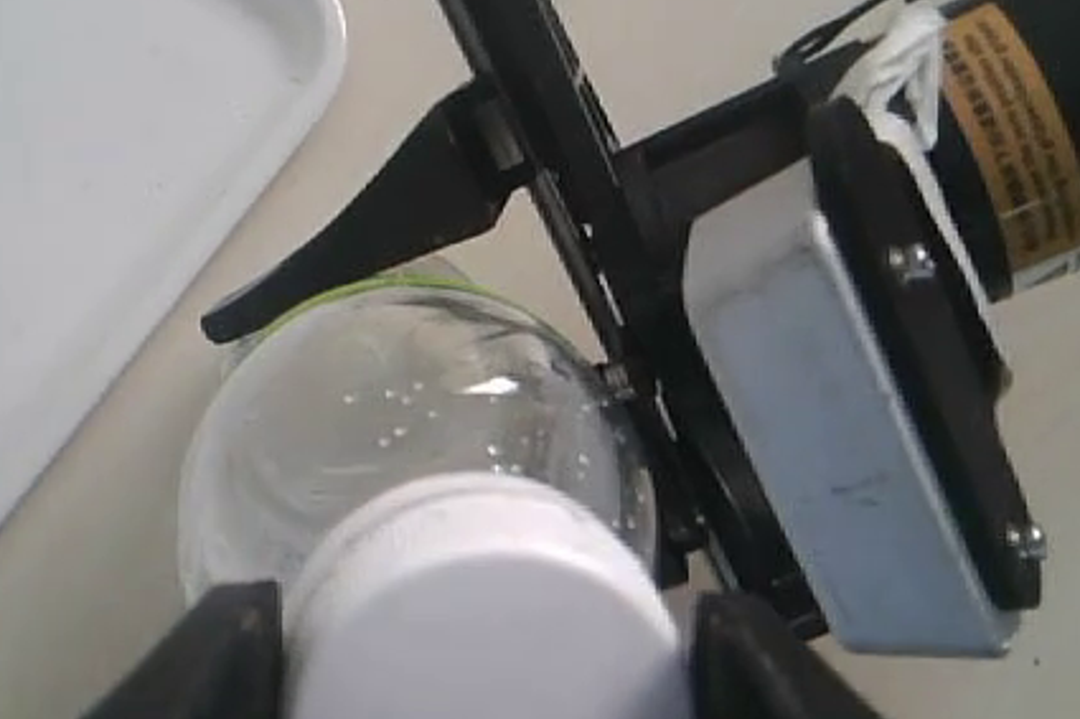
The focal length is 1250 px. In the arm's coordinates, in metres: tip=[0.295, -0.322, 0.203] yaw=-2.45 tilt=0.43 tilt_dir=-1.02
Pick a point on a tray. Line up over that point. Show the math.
Tray: pixel (1, 64)
Going straight down, the gripper lands at: (438, 518)
Error right in the picture ≈ -0.123 m
Error up in the picture ≈ 0.128 m
Picture right, in the arm's axes = (cos(yaw), sin(yaw)) = (cos(-2.45), sin(-2.45)) = (-0.770, -0.638)
Picture up, in the arm's axes = (-sin(yaw), cos(yaw)) = (0.638, -0.770)
Move = error right * picture right + error up * picture up = -0.123 * (-0.770, -0.638) + 0.128 * (0.638, -0.770) = (0.176, -0.020) m
Goal = tip + move = (0.295, -0.322) + (0.176, -0.020) = (0.471, -0.342) m
Length of the move = sqrt(0.176^2 + (-0.020)^2) = 0.177 m
Already lined up (within 0.02 m)? 0.177 >= 0.02, so no
